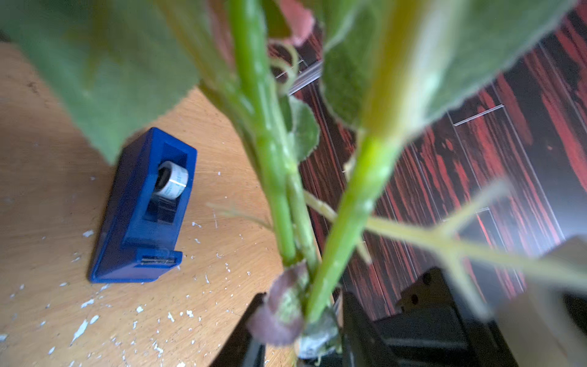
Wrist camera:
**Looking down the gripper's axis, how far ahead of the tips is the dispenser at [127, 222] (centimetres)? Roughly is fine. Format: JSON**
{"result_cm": 10}

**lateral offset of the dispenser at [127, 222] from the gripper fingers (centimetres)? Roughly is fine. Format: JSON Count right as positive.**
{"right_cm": -17}

